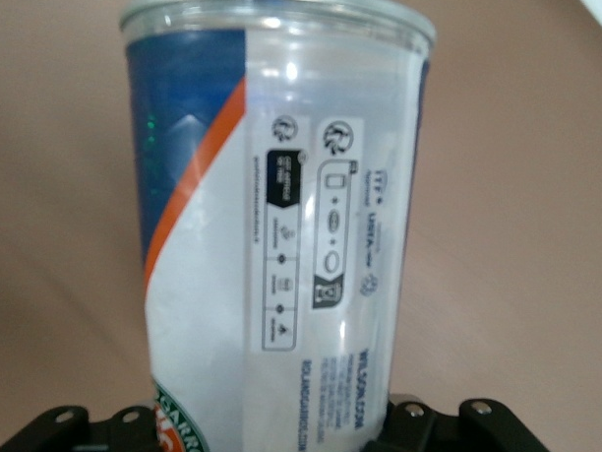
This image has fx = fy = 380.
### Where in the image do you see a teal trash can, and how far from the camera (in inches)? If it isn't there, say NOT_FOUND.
NOT_FOUND

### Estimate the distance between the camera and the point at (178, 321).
3.4in

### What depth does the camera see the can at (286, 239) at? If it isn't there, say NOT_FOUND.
3.2in

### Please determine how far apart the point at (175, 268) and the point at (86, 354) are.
11.4in

